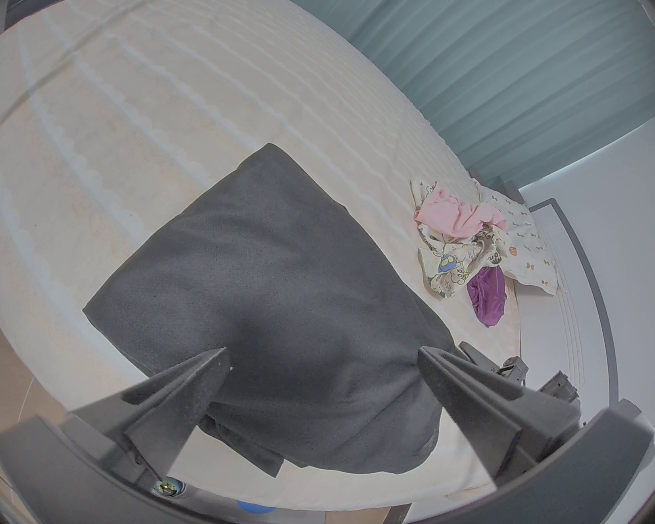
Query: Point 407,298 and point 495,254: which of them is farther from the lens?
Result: point 495,254
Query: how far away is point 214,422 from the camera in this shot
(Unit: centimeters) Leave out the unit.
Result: 11.1
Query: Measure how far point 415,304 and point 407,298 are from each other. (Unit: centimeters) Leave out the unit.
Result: 2.3
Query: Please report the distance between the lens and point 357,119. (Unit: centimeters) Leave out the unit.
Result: 38.5
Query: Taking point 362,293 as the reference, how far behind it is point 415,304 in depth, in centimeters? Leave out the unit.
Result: 4.7
